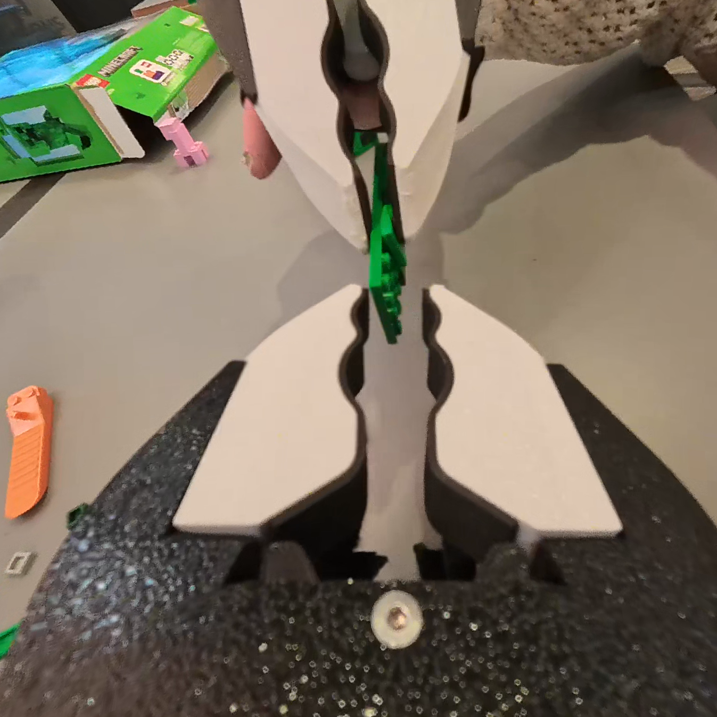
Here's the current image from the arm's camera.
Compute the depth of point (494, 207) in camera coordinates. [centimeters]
24.6
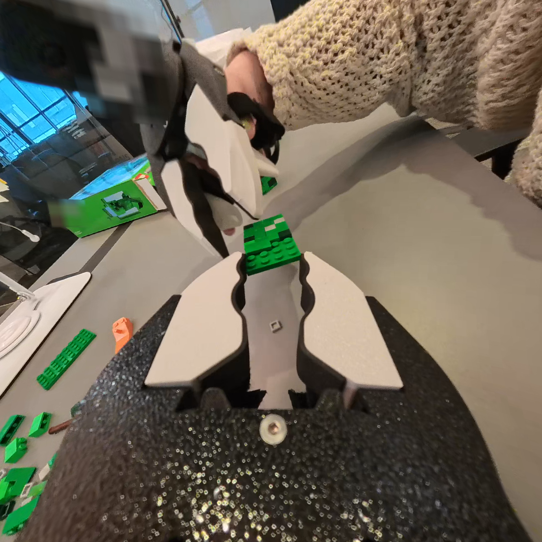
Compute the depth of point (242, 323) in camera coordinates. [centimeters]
8.0
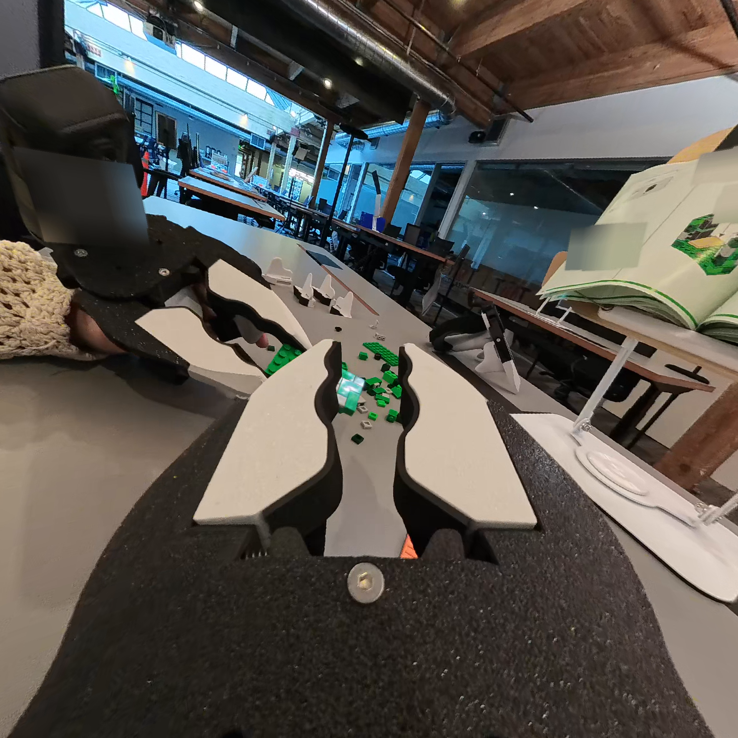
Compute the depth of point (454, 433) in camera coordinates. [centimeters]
8.2
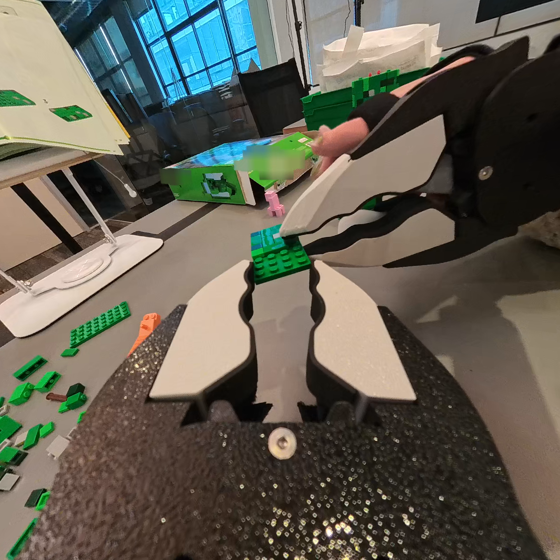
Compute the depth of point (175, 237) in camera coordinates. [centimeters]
42.8
